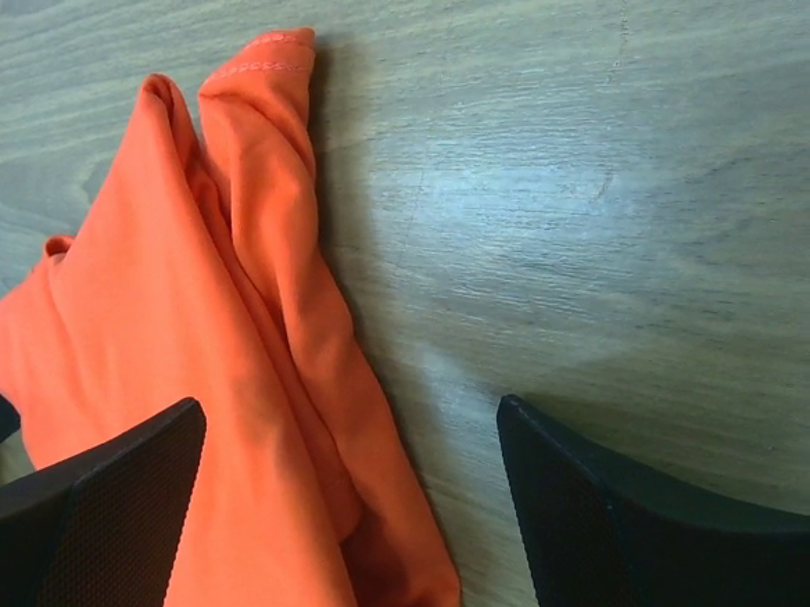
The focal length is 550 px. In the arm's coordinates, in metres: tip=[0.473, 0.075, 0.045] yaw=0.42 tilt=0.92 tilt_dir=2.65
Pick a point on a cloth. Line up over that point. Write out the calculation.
Cloth: pixel (192, 287)
Spot straight below the gripper: (410, 383)
Error right in the image ≈ -0.056 m
Error up in the image ≈ 0.031 m
Image right, in the arm's axes = (cos(yaw), sin(yaw)) = (cos(0.42), sin(0.42)) = (0.913, 0.408)
Image up, in the arm's axes = (-sin(yaw), cos(yaw)) = (-0.408, 0.913)
Move = error right * image right + error up * image up = -0.056 * (0.913, 0.408) + 0.031 * (-0.408, 0.913) = (-0.064, 0.005) m
Goal = tip + move = (0.473, 0.075) + (-0.064, 0.005) = (0.409, 0.080) m
Length of the move = sqrt((-0.064)^2 + 0.005^2) = 0.064 m
Lined up to begin with (within 0.02 m)? 0.064 >= 0.02, so no
